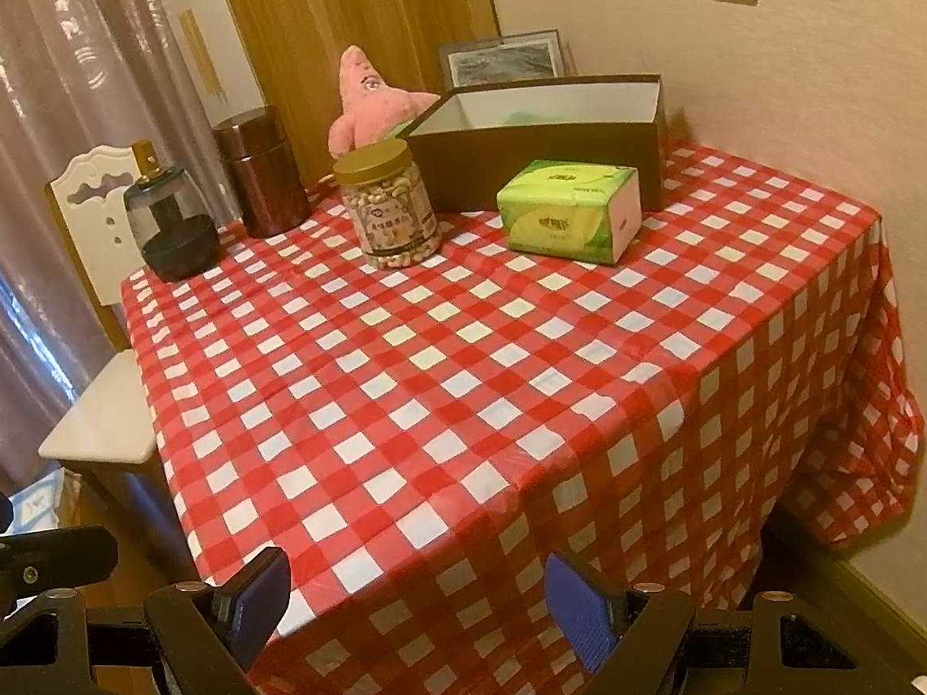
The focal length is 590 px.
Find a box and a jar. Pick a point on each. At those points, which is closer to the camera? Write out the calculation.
Box: at (561, 209), depth: about 57.2 cm
Jar: at (381, 187), depth: about 63.4 cm
Comparison: 57.2 < 63.4
Answer: box
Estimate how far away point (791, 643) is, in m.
0.073
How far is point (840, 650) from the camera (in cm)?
6.4
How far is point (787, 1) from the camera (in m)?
0.490
